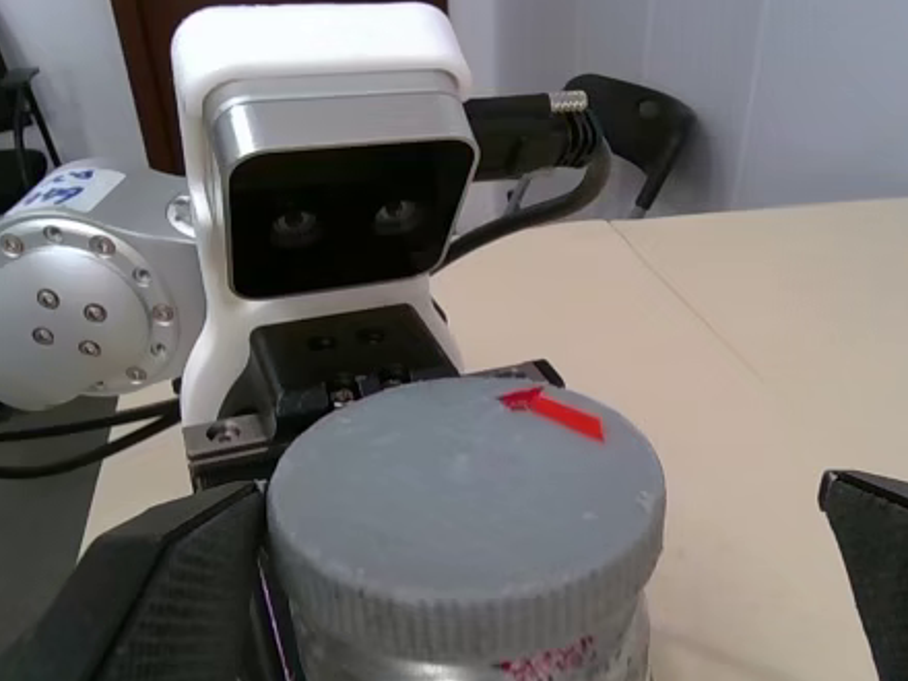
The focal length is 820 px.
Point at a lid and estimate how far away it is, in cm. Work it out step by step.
Position in the image: (465, 504)
Edge pixels: (271, 519), (661, 519)
Size in pixels = 661 − 271 = 390 px
True size ≈ 4.5 cm
Depth = focal length × true size / size in pixels = 820 × 4.5 / 390 = 9.5 cm
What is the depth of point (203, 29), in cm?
12.4
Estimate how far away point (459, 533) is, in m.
0.090
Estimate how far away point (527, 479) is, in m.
0.099
